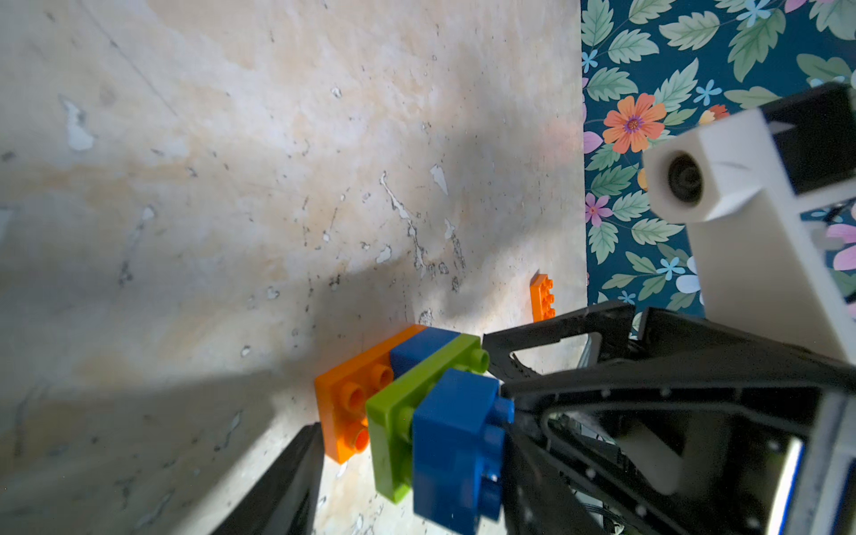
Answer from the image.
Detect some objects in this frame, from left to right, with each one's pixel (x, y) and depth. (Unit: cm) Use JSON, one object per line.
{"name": "orange toy brick", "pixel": [343, 392], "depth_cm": 10.9}
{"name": "orange toy brick", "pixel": [542, 299], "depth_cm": 31.3}

